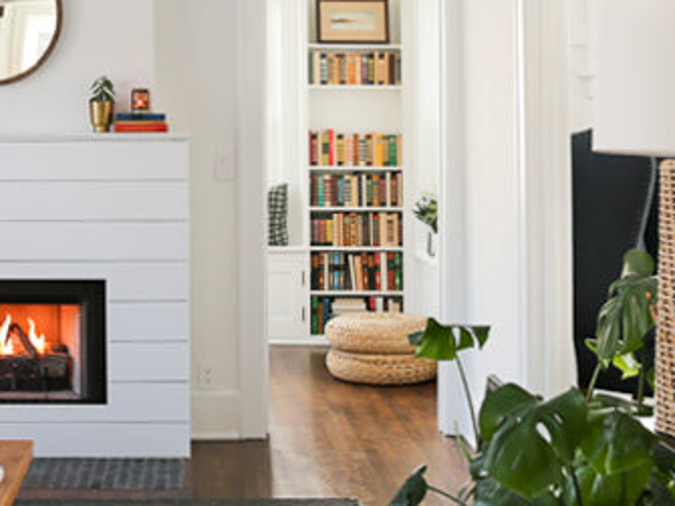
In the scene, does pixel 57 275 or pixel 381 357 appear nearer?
pixel 57 275

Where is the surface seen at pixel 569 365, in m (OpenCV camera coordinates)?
(0.84, 0.42, 4.74)

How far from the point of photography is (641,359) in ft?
12.8

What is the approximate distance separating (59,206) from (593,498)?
3298mm

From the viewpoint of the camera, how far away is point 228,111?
550cm

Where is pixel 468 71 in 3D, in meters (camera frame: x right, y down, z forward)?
(0.55, -0.78, 5.57)

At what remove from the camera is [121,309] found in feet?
16.8

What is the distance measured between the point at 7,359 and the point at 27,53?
1304 millimetres

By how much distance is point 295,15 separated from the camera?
8265mm

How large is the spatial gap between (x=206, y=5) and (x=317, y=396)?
2.26m

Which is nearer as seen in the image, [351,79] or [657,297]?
[657,297]

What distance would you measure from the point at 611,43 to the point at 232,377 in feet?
11.5

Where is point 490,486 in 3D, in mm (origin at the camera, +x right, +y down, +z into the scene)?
(286, 443, 2401)

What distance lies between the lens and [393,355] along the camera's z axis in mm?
6932

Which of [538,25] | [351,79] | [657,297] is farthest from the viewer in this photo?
[351,79]

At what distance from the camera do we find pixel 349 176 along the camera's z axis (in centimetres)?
847

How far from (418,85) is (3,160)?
369cm

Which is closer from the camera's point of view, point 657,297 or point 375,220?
point 657,297

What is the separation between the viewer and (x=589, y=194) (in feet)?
15.1

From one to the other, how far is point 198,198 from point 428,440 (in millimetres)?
1486

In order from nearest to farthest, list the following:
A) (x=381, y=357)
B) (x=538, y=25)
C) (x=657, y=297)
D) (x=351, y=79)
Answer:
1. (x=657, y=297)
2. (x=538, y=25)
3. (x=381, y=357)
4. (x=351, y=79)

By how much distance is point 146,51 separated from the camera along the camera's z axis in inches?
207

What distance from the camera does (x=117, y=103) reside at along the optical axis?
524 cm
